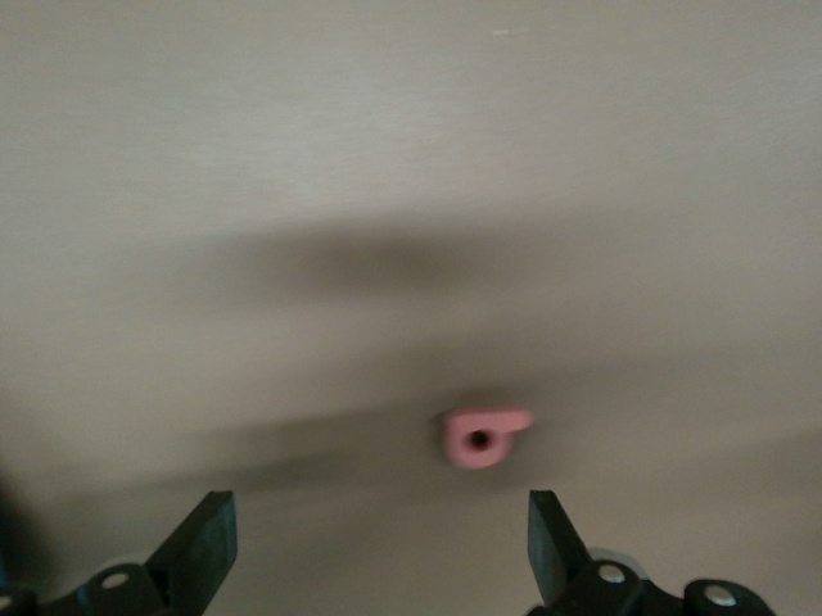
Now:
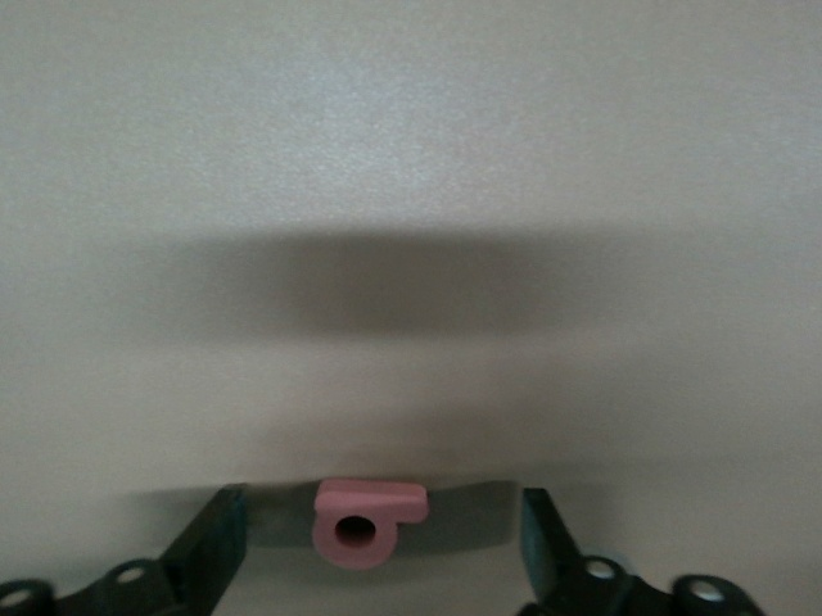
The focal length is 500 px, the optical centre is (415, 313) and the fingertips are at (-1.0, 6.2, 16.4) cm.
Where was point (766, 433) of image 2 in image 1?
[757, 336]
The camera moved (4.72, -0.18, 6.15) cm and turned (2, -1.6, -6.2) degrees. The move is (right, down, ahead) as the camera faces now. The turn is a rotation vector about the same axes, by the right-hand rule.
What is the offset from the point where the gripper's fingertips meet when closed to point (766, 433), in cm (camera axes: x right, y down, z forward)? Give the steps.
Match in image 1: (757, 336)
Lens distortion: small
With the camera's turn undone = (757, 336) rotated by (-2, 1.6, 6.2) degrees = (774, 393)
Parallax in y = 393 - 433 = -40 px
Pixels from centre = 393 - 313 = 80 px
Depth = (focal length * move down - pixels from centre * move ahead) / parallax = (500 * (-0.18) - 80 * 6.15) / (-40) = (-90 - 492) / (-40) = -582 / (-40) = 14.6 cm
Right of the camera ~ 10.4 cm
Down from the camera ~ 3.5 cm
From the fingertips = (right, down, depth) - fingertips = (10.4, 3.5, 14.6) - (-1.0, 6.2, 16.4) = (11.4, -2.7, -1.8) cm
Between the fingers? no
